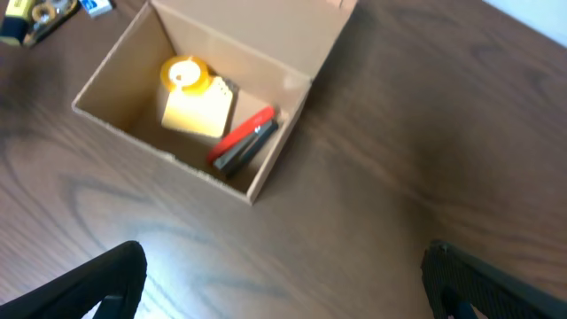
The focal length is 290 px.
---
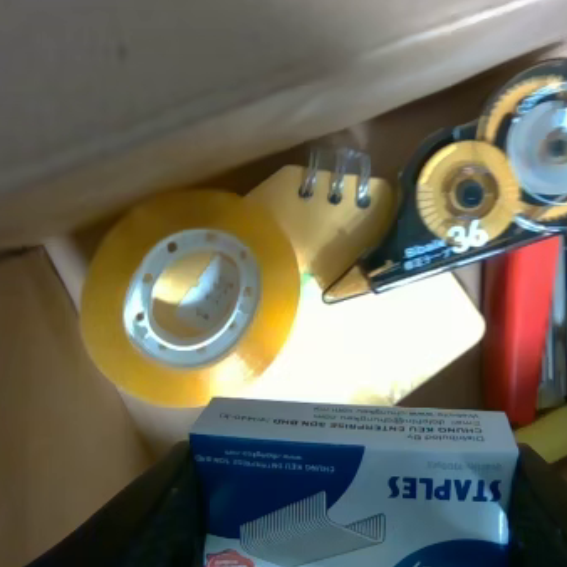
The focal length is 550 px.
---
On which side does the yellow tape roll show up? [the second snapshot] left
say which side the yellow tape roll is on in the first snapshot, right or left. left
